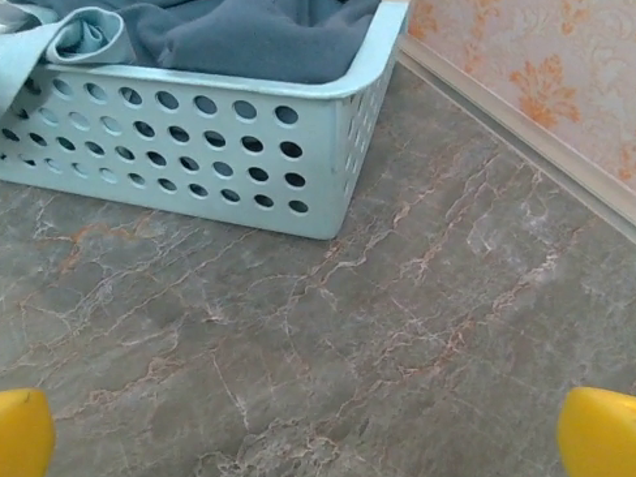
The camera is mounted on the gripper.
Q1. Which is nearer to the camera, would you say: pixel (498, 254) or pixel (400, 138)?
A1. pixel (498, 254)

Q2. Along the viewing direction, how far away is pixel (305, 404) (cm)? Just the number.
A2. 17.8

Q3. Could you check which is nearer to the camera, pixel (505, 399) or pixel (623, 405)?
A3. pixel (623, 405)

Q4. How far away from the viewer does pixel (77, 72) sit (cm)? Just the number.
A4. 17.1

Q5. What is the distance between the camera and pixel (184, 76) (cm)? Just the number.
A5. 16.2

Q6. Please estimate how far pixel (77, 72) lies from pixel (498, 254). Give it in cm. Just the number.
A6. 17.7

